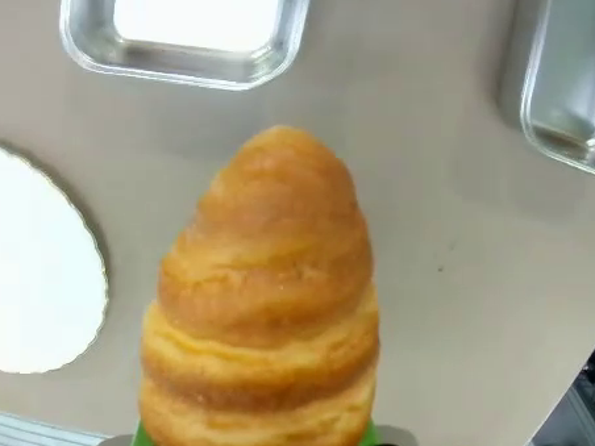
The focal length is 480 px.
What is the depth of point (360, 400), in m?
0.102
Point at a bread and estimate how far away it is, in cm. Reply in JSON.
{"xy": [261, 341], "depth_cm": 9.2}
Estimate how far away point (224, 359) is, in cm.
9.4
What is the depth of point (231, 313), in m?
0.091
